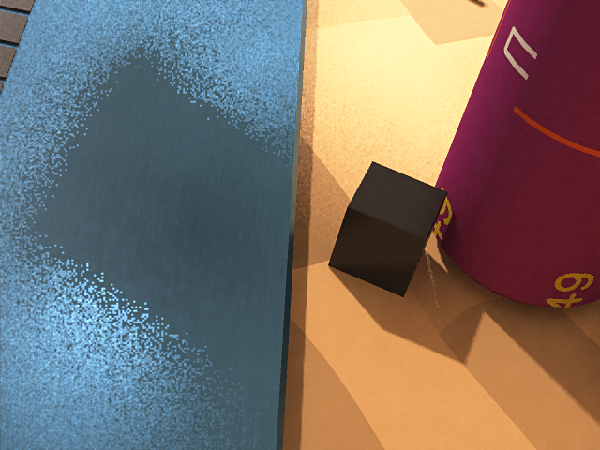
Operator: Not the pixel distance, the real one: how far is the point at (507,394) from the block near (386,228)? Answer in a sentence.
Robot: The estimated distance from the block near (386,228) to the point at (507,394) is 0.058 metres.
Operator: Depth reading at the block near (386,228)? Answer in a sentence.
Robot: The block near (386,228) has a depth from the camera of 0.349 metres.
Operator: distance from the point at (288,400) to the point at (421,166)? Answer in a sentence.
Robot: The segment joining the point at (288,400) and the point at (421,166) has a length of 0.119 metres.
